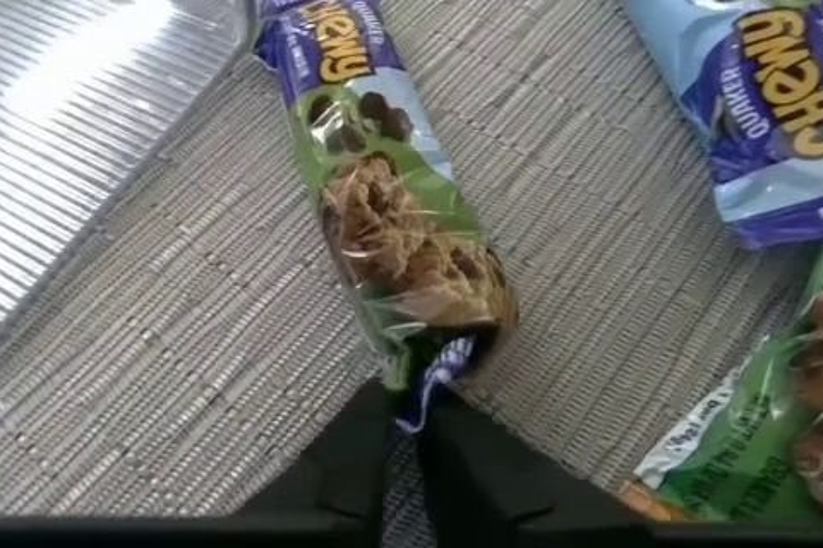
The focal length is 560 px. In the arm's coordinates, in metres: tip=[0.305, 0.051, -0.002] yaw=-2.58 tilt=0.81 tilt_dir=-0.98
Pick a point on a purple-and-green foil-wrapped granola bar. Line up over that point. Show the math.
Purple-and-green foil-wrapped granola bar: at (390, 204)
Going straight down, the gripper lands at: (410, 411)
Gap right in the image: about -0.004 m
Gap up in the image: about 0.031 m
Image right, in the arm's axes = (cos(yaw), sin(yaw)) = (cos(-2.58), sin(-2.58)) = (-0.846, -0.533)
Image up, in the arm's axes = (-sin(yaw), cos(yaw)) = (0.533, -0.846)
Move = gap right * image right + gap up * image up = -0.004 * (-0.846, -0.533) + 0.031 * (0.533, -0.846) = (0.020, -0.024) m
New position = tip + move = (0.305, 0.051) + (0.020, -0.024) = (0.325, 0.027) m
Length of the move = sqrt(0.020^2 + (-0.024)^2) = 0.031 m
Lined up before the move (within 0.02 m)? 0.031 >= 0.02, so no
